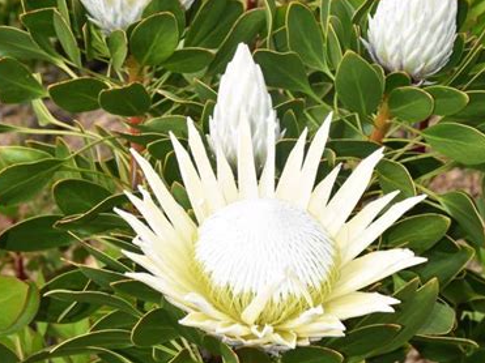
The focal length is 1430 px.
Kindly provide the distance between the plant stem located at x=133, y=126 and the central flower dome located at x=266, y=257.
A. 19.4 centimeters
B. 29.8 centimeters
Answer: A
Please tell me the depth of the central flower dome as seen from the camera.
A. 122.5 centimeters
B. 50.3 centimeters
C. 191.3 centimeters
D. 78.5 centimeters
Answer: D
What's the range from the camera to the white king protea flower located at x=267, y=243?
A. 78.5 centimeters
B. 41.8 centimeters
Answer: A
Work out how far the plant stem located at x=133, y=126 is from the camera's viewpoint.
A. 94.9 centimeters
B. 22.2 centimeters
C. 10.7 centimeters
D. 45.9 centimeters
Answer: A
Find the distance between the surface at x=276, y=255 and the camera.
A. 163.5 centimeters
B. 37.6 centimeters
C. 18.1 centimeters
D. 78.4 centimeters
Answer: D
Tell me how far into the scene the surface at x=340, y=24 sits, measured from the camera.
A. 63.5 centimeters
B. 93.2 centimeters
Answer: B
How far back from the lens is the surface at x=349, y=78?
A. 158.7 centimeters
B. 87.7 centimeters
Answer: B
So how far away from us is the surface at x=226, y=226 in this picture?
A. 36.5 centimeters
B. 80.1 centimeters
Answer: B
